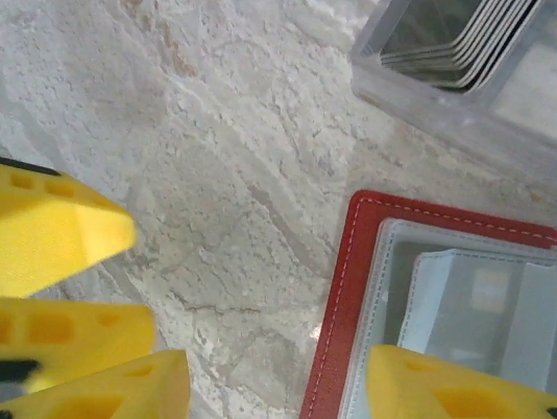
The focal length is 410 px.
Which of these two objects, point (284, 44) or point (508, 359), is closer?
point (508, 359)

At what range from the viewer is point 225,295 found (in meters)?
0.169

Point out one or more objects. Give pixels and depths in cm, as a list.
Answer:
- card holder [347, 296]: 14.0 cm

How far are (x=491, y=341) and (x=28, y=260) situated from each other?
0.519 ft

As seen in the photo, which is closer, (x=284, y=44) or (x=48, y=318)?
(x=48, y=318)

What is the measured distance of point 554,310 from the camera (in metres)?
0.105

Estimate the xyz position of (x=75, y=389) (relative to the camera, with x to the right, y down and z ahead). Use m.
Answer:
(-0.036, 0.032, 0.071)

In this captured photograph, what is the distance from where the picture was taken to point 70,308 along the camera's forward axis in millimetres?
103

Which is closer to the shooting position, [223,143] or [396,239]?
[396,239]

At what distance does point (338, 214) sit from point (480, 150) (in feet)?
0.163

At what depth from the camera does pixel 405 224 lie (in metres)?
0.131

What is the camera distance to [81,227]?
0.500 feet

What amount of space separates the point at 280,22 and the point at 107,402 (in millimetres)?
142

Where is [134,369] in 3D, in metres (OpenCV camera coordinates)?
(-0.029, 0.032, 0.080)

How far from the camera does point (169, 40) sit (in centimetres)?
18.7

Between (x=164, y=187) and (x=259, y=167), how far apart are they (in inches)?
2.03

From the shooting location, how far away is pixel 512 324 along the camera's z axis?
0.108 meters

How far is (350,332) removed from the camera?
0.139m
